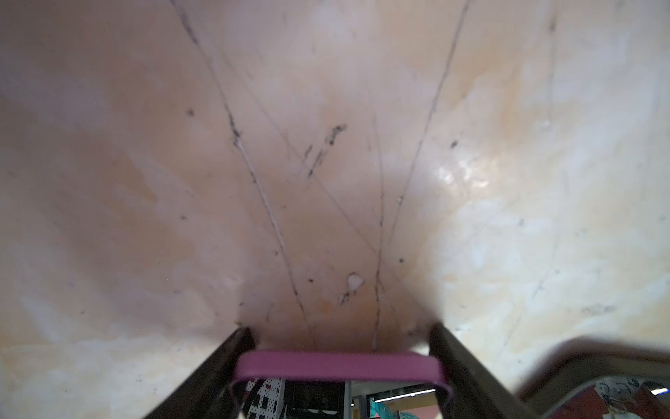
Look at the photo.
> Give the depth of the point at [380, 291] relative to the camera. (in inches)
That's 3.3 inches.
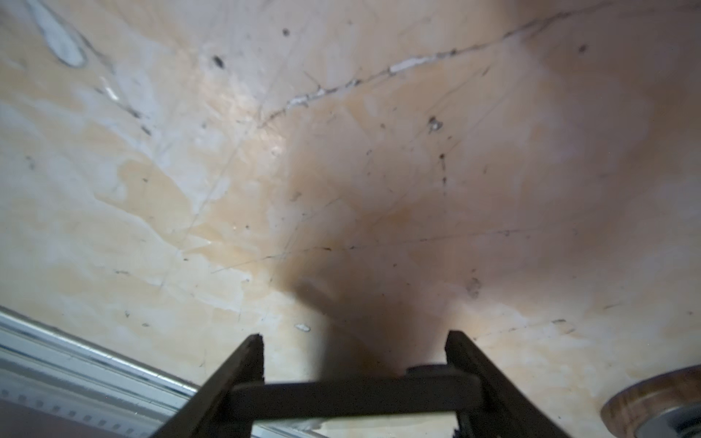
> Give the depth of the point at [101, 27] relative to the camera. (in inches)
That's 2.4 inches.
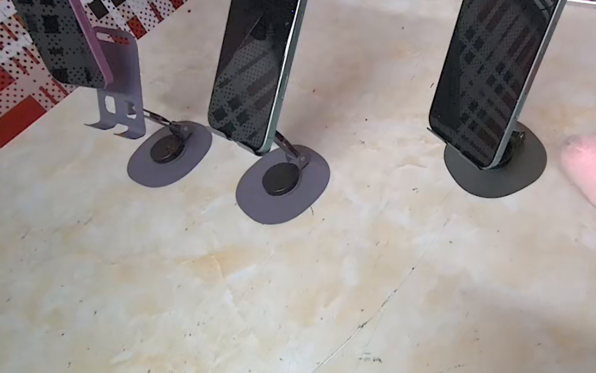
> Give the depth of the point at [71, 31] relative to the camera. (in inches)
That's 14.5 inches.
